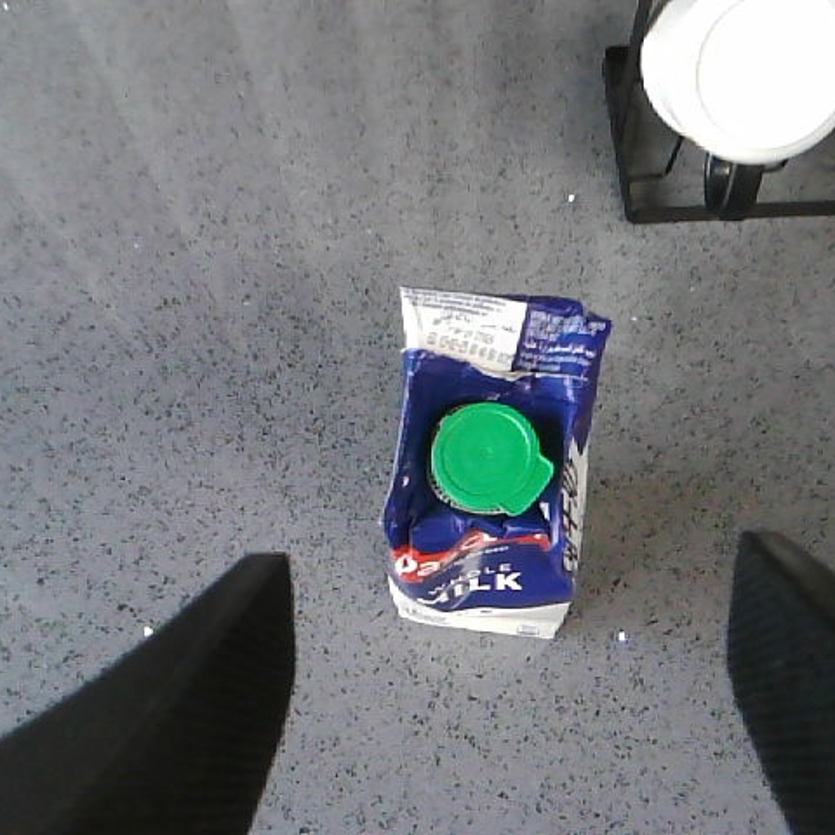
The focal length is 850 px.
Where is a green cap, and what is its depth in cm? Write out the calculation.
Location: (491, 468)
Endpoints: (432, 458), (545, 458)
Apparent size = 545 - 432 = 113 px
True size ~ 3.3 cm
Depth = focal length * true size / apparent size = 850 * 3.3 / 113 = 24.8 cm
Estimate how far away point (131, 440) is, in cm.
44.0
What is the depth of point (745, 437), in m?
0.466
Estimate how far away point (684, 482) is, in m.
0.453
